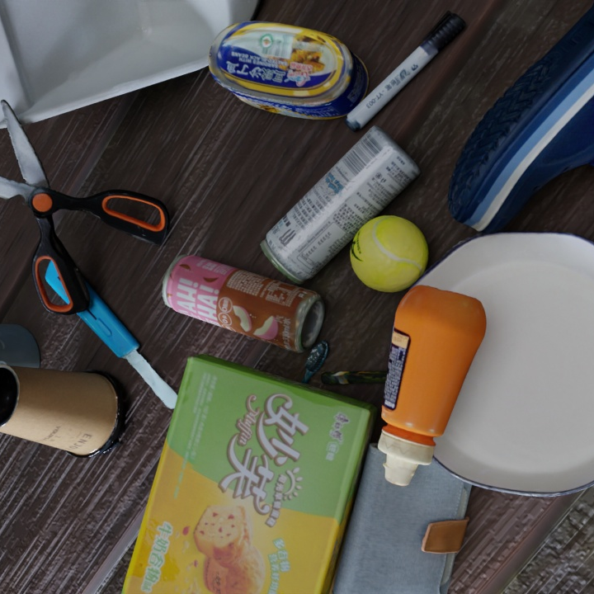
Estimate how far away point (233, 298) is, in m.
0.68
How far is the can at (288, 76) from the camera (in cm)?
70.1
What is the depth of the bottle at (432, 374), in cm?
56.7
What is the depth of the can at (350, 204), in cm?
66.8
